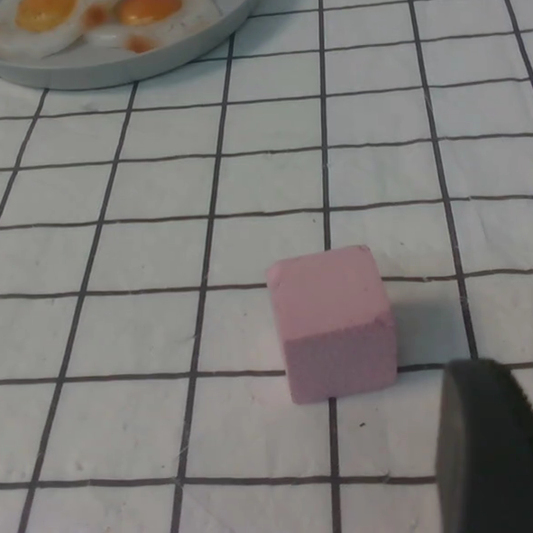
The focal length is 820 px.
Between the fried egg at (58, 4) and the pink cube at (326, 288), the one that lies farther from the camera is the fried egg.
